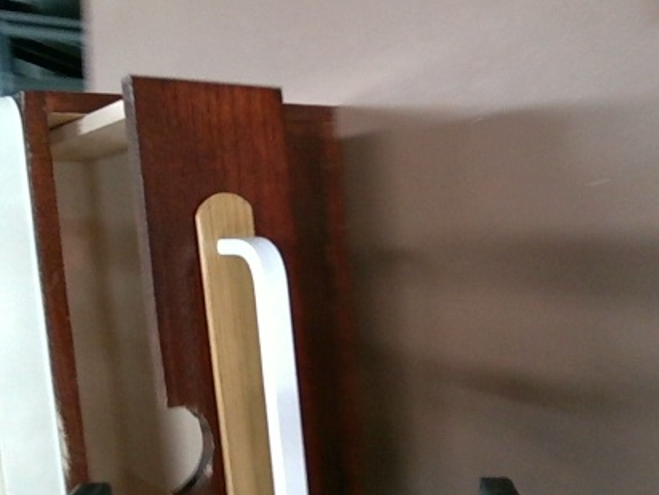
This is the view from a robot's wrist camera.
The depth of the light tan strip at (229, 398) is 27.4 cm.
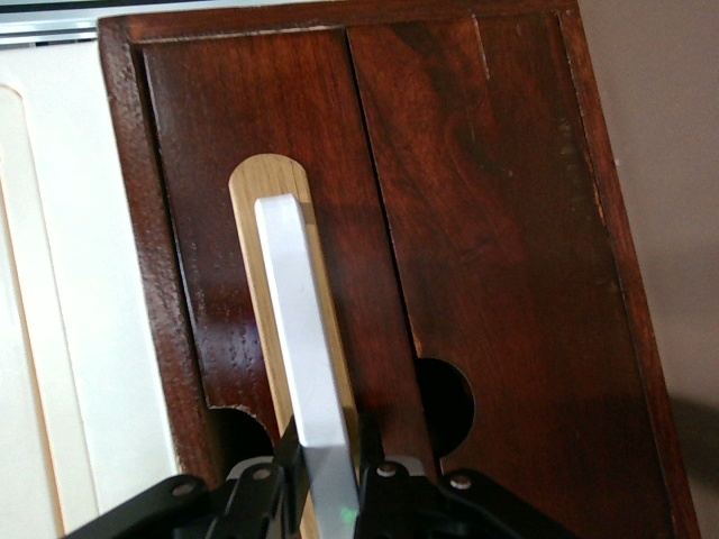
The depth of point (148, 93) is 16.2 cm.
